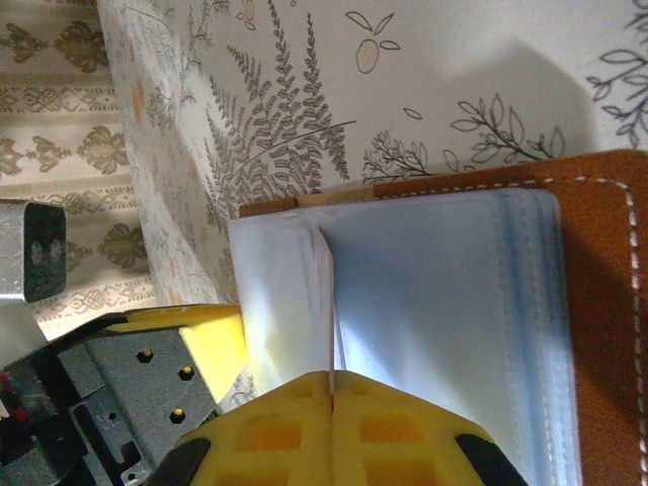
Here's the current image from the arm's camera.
How long would a straight line from the point at 37,227 to the point at 195,414 be? Answer in centimeters. Return JSON.

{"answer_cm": 10.2}

How far apart are the point at 408,356 and the point at 369,403 in real space, point to point? Answer in centimeters. Return JSON.

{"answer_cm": 3.0}

How far is the point at 92,154 to the point at 452,376? Answer in centimeters. Return JSON.

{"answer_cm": 61.6}

how far away is the point at 408,356 from the camera in this shot
Answer in centimeters. Return JSON.

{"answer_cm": 10.2}

Range to the point at 174,387? Answer in centimeters. Return JSON.

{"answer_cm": 15.5}

